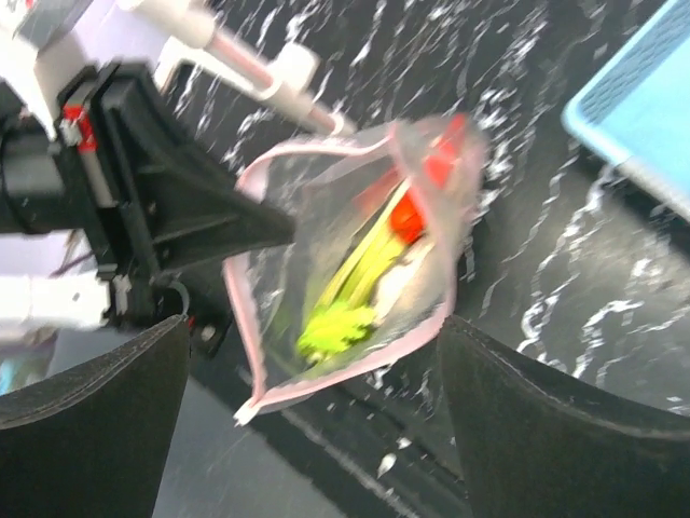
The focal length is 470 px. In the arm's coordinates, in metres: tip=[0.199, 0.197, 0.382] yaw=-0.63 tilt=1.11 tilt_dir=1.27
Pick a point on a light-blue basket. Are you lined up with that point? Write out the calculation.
Light-blue basket: at (672, 116)
Spot straight below the gripper: (518, 327)
Offset right in the image ≈ 0.141 m
Offset up in the image ≈ 0.185 m
Image right, in the arm's axes = (cos(yaw), sin(yaw)) = (cos(-0.63), sin(-0.63)) = (0.808, -0.589)
Image up, in the arm's axes = (-sin(yaw), cos(yaw)) = (0.589, 0.808)
Move = offset right × image right + offset up × image up = 0.141 × (0.808, -0.589) + 0.185 × (0.589, 0.808) = (0.223, 0.066) m
Goal = tip + move = (0.199, 0.197) + (0.223, 0.066) = (0.422, 0.263) m
Length of the move = √(0.223² + 0.066²) = 0.233 m
Lined up (within 0.02 m)? 0.233 ≥ 0.02, so no
